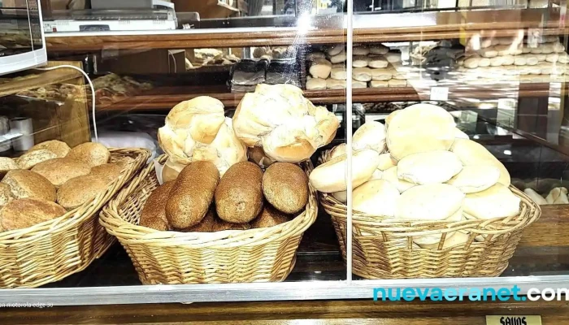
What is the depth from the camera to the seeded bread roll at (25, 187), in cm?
117.0
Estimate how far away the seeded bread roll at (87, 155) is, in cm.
142.5
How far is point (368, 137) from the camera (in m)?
1.246
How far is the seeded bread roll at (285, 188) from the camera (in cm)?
107.5
